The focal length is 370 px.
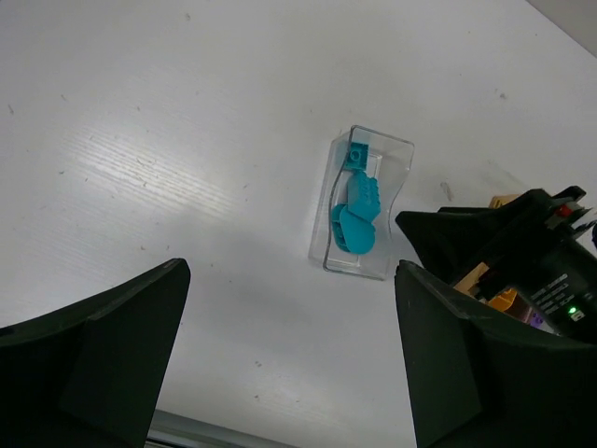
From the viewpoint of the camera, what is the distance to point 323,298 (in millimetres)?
458

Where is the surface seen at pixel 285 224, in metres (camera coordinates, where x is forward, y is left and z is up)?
(0.440, 0.015, 0.003)

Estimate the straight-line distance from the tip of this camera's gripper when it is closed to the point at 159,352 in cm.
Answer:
5.5

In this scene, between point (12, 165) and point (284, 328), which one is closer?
point (12, 165)

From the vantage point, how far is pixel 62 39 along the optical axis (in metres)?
0.37

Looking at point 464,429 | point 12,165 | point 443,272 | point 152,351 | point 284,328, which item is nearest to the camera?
point 464,429

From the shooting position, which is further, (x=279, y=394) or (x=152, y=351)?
(x=279, y=394)

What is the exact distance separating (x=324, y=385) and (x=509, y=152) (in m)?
0.42

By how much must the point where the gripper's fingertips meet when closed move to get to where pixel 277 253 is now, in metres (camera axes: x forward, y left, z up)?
(0.289, 0.019, -0.014)

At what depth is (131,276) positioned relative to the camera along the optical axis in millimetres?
394

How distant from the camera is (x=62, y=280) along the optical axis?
1.232ft

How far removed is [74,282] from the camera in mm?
378

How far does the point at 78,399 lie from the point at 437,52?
545mm

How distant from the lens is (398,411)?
1.625 feet

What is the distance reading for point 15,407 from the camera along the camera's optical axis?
65mm

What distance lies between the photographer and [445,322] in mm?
90

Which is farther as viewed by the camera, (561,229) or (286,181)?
(286,181)

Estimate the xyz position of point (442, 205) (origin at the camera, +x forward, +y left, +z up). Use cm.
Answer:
(50.2, -19.8, 3.0)

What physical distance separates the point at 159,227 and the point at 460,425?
1.221 ft

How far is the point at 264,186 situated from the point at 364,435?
0.35 meters

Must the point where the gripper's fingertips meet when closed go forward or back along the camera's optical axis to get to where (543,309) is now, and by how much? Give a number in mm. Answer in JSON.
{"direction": "forward", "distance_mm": 109}

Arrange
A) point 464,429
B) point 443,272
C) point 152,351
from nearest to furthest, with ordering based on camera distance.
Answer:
point 464,429 < point 152,351 < point 443,272

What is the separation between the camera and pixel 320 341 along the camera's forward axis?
459mm

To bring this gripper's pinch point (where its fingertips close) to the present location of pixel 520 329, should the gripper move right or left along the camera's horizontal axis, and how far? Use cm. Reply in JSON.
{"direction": "right", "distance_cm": 5.4}

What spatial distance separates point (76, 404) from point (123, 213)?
1.130ft

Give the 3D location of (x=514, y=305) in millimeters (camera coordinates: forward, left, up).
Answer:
(498, -296, -107)

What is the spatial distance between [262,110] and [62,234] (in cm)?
25.3
